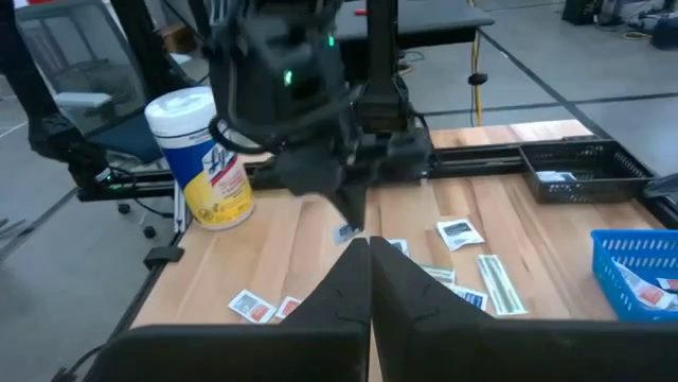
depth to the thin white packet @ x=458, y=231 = 19.9 inches
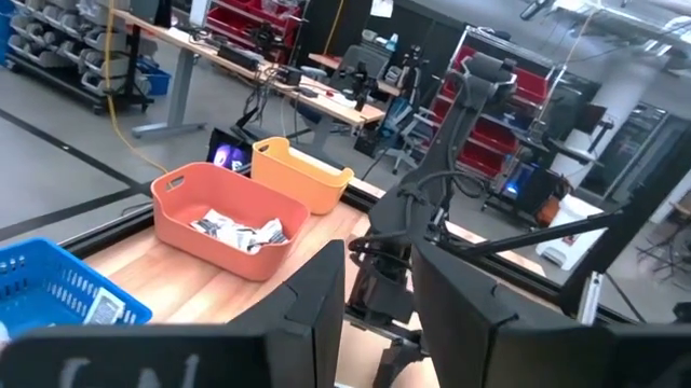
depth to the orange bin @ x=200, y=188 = 22.1 inches
